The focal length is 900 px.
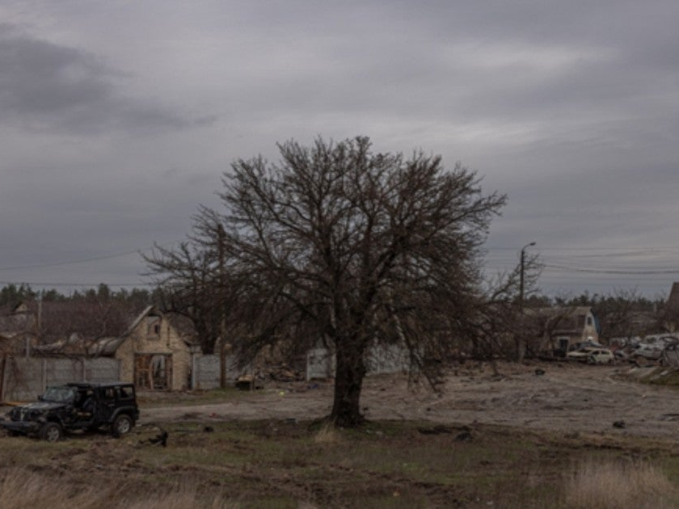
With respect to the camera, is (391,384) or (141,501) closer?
(141,501)

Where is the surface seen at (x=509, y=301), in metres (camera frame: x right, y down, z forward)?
(5.89, 1.64, 31.17)

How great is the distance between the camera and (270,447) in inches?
1036

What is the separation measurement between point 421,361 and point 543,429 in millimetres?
6199

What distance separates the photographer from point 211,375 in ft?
176

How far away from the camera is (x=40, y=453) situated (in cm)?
2345

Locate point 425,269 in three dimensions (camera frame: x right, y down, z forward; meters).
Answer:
(2.90, 0.50, 30.34)

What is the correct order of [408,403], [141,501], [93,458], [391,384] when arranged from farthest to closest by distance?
[391,384] → [408,403] → [93,458] → [141,501]

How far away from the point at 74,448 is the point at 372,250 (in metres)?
11.4

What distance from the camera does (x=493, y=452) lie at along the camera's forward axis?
84.7 feet

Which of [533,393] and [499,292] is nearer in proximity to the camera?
[499,292]

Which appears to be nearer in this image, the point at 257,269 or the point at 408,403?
the point at 257,269

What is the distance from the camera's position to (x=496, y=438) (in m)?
29.5

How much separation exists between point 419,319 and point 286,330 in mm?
4773

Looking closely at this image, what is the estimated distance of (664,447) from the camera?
26886mm

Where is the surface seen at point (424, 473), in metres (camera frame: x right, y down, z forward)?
(2.04, 5.23, 21.52)

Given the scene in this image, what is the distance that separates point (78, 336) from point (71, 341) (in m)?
10.1

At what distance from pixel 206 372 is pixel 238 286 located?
23.7 meters

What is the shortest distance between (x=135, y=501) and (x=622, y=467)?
1101 centimetres

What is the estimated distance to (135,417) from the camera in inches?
1166

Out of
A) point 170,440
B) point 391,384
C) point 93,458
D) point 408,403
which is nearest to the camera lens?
point 93,458

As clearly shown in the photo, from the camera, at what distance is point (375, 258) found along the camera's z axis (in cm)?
3043

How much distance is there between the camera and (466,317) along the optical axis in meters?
30.0
